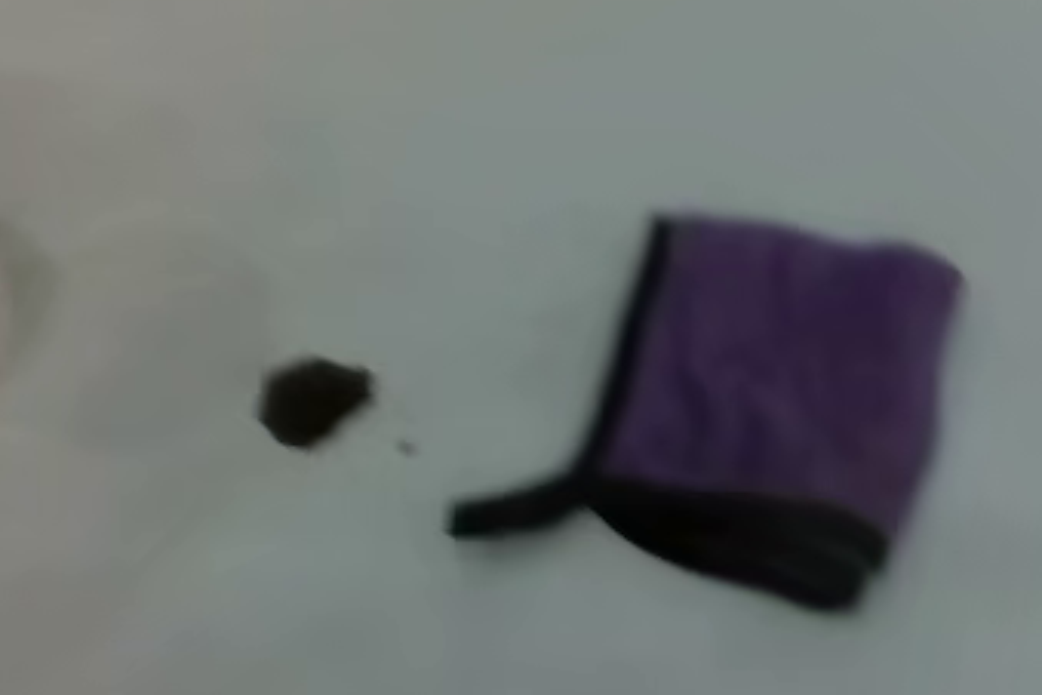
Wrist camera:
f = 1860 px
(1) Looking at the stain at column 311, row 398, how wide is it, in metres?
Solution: It measures about 0.036 metres.
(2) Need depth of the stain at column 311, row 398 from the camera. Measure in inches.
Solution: Roughly 24.5 inches from the viewpoint.
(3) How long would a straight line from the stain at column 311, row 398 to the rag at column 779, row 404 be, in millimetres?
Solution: Roughly 158 millimetres.
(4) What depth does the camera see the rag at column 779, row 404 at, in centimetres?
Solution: I'd estimate 58.6 centimetres.
